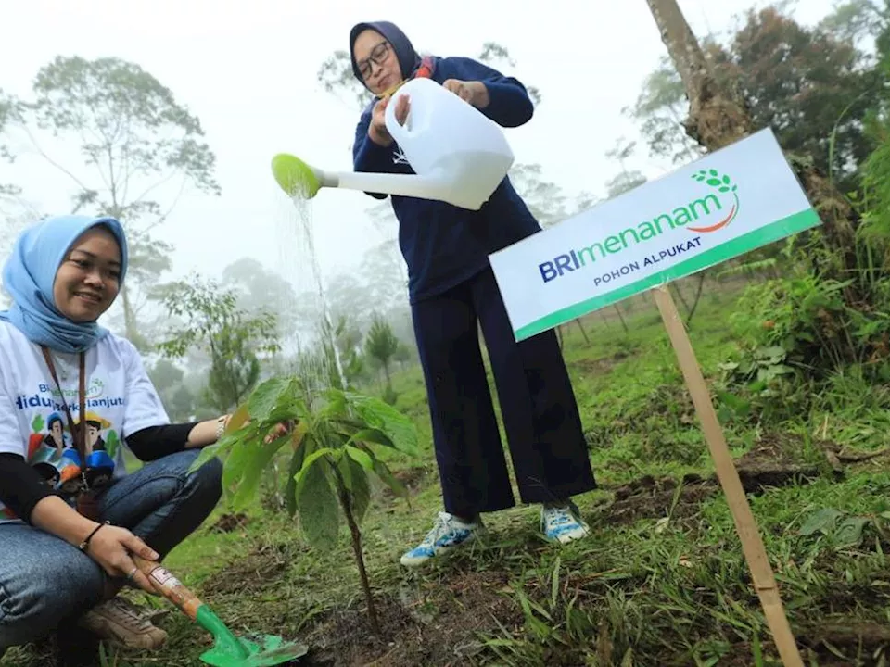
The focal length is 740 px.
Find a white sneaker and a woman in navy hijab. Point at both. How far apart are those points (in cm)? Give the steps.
White sneaker: at (442, 537), depth ≈ 184.0 cm
Woman in navy hijab: at (474, 307), depth ≈ 188.7 cm
Difference across the image ≈ 58.6 cm
Depth difference = 188.7 − 184.0 = 4.7 cm
Distance = √(difference across the image² + depth difference²) = √(58.6² + 4.7²) = 58.8 cm
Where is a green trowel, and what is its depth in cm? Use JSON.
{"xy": [216, 627], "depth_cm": 137.2}
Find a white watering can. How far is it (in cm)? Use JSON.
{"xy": [427, 147], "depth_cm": 170.6}
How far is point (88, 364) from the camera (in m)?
1.834
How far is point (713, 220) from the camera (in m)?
1.086
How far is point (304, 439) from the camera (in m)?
1.456
